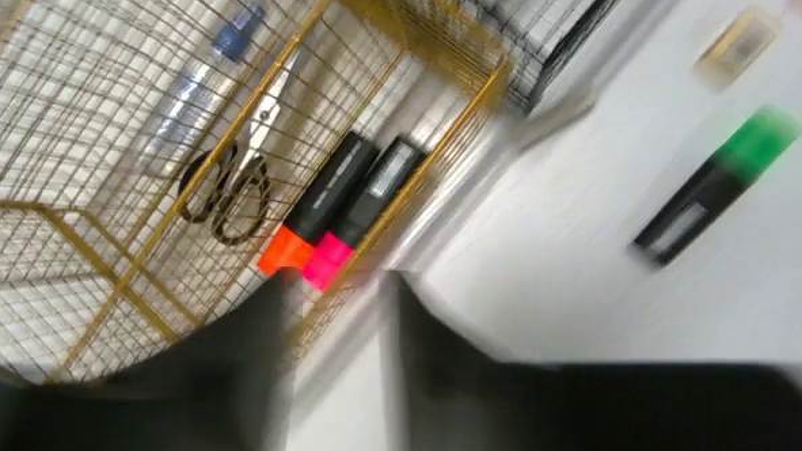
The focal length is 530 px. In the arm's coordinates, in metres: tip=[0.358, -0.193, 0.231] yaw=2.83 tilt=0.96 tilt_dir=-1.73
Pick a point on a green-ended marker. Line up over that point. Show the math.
Green-ended marker: pixel (734, 167)
Spot straight below the gripper: (417, 263)
Offset right in the image ≈ 0.186 m
Offset up in the image ≈ 0.058 m
Image right, in the arm's axes = (cos(yaw), sin(yaw)) = (cos(2.83), sin(2.83)) = (-0.952, 0.307)
Image up, in the arm's axes = (-sin(yaw), cos(yaw)) = (-0.307, -0.952)
Move = offset right × image right + offset up × image up = 0.186 × (-0.952, 0.307) + 0.058 × (-0.307, -0.952) = (-0.195, 0.002) m
Goal = tip + move = (0.358, -0.193) + (-0.195, 0.002) = (0.163, -0.191) m
Length of the move = √((-0.195)² + 0.002²) = 0.195 m
Lined up before moving (within 0.02 m)? 0.195 ≥ 0.02, so no
